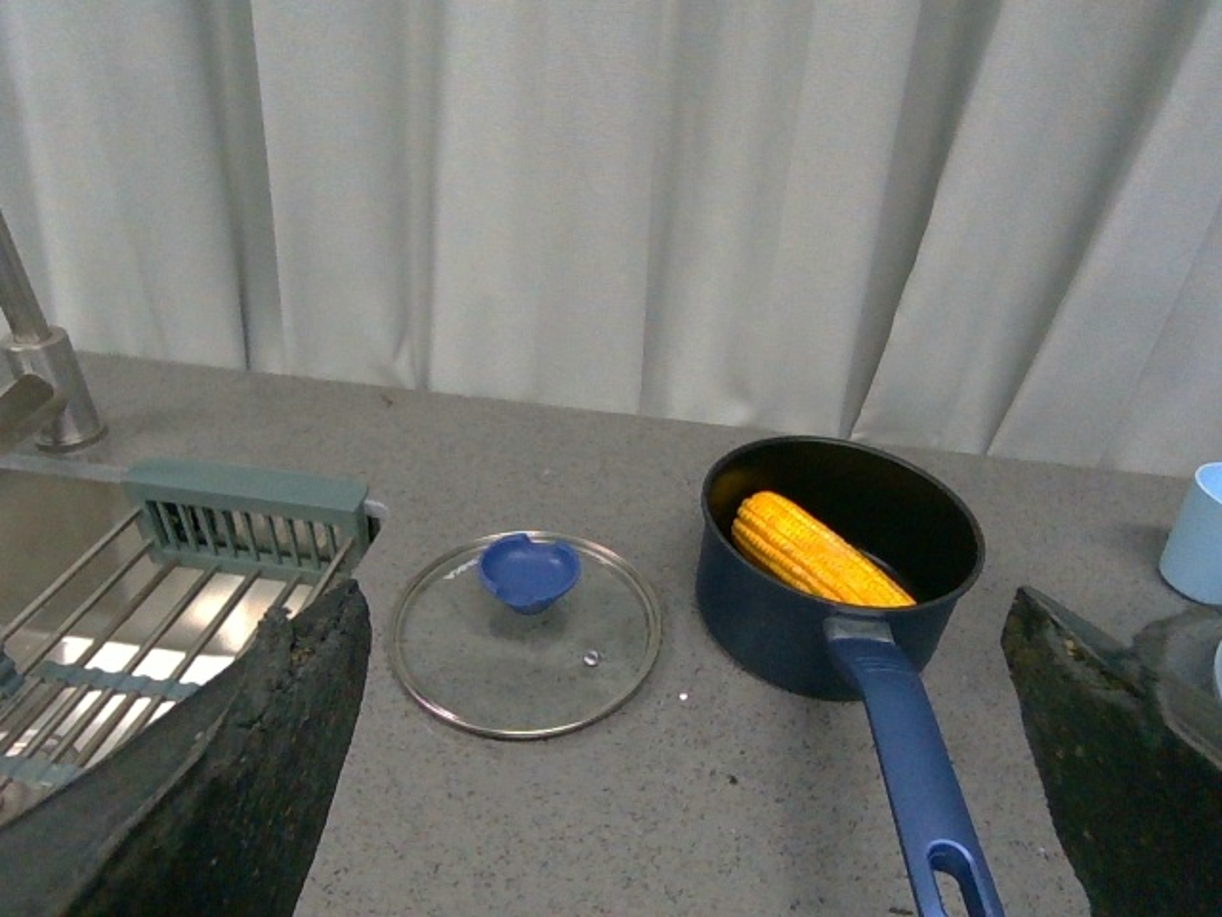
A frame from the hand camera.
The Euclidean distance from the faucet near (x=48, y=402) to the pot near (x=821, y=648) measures 59.0 cm.
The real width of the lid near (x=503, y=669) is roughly 16.6 cm.
